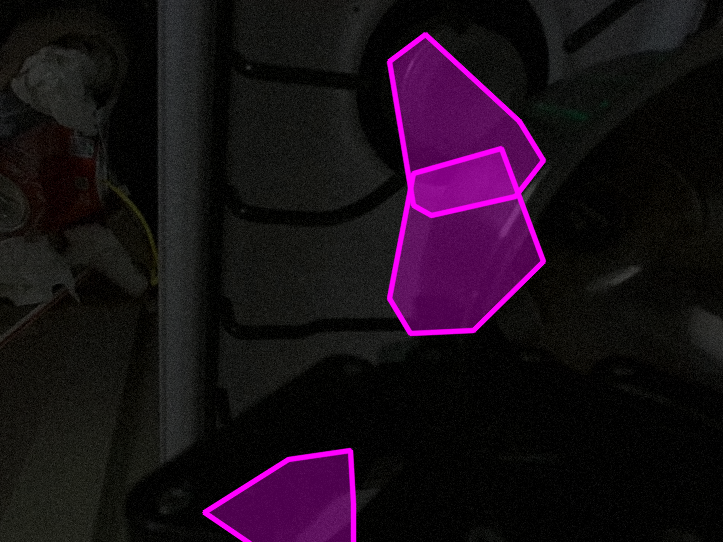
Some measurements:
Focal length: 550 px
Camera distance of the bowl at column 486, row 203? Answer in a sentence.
From the look of it, the bowl at column 486, row 203 is 0.142 m from the camera.
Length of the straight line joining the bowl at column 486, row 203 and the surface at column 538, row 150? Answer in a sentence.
The bowl at column 486, row 203 and the surface at column 538, row 150 are 0.018 m apart.
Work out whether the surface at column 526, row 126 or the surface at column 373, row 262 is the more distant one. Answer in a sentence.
Out of the surface at column 526, row 126 and the surface at column 373, row 262, the one further from the camera is the surface at column 373, row 262.
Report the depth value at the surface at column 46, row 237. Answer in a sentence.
The distance from the camera to the surface at column 46, row 237 comes out to 0.495 m.
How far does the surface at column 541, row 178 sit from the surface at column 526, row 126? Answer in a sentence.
Measured point to point, the surface at column 526, row 126 and the surface at column 541, row 178 are 0.026 m apart.
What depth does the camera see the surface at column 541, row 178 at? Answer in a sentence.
The distance from the camera to the surface at column 541, row 178 is 0.127 m.
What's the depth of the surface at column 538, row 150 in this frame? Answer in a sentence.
The surface at column 538, row 150 lies at roughly 0.133 m from the camera.
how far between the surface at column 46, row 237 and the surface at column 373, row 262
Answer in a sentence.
The estimated distance from the surface at column 373, row 262 to the surface at column 46, row 237 is 0.347 m.
